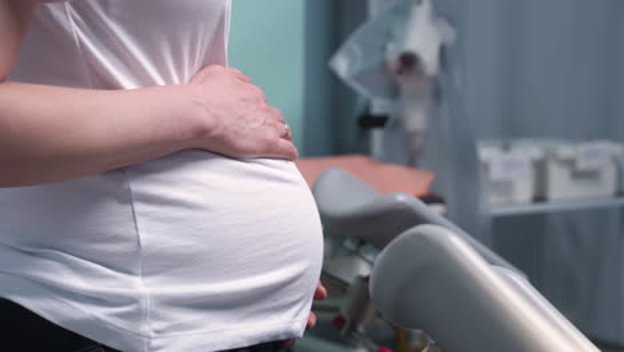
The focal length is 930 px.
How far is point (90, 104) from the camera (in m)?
0.933
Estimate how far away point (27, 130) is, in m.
0.895
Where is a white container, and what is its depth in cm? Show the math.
Position in the image: (508, 172)
Edges: (499, 142), (516, 202)
Size in pixels = √((516 − 499)² + (202 − 142)²) = 62 px
Physical size ≈ 17.0 cm
Depth = focal length × physical size ÷ size in pixels = 930 × 17.0 ÷ 62 = 255.0 cm
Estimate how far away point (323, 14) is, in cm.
304.0
